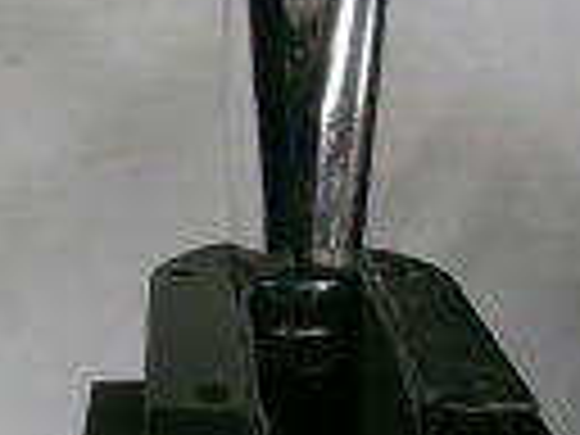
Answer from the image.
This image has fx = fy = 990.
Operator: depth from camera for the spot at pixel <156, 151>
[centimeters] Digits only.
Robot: 26.5
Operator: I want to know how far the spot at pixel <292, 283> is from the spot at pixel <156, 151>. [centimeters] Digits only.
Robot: 18.4
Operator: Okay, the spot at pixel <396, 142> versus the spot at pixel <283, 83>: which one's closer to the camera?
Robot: spot at pixel <283, 83>
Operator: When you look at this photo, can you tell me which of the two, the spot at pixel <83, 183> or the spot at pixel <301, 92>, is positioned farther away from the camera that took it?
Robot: spot at pixel <83, 183>
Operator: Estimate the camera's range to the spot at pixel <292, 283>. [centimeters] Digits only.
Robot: 8.6
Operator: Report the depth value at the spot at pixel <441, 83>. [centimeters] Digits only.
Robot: 36.1
